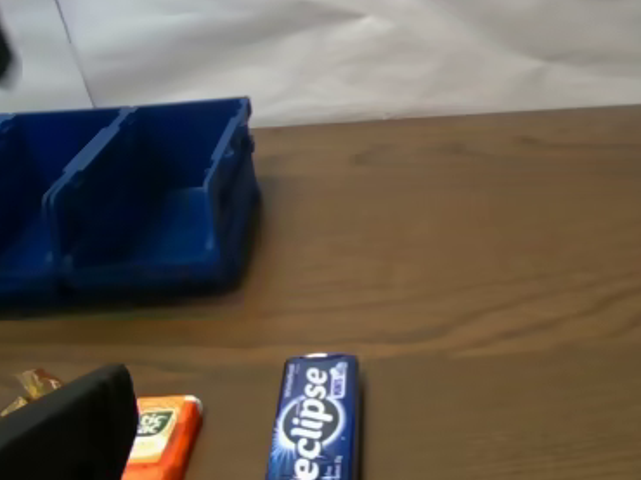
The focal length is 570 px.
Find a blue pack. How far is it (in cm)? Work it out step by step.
Location: (316, 430)
Opposite edges: (274, 425), (359, 427)
Size in the image = √((359 − 274)² + (427 − 425)²) = 85 px
Actual size ≈ 3.9 cm
Distance = focal length × actual size ÷ size in the image = 570 × 3.9 ÷ 85 = 26.2 cm
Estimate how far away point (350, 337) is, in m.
0.342
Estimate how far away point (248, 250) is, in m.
0.426
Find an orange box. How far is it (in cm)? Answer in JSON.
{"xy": [170, 421], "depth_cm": 27.3}
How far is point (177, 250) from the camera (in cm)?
42.3
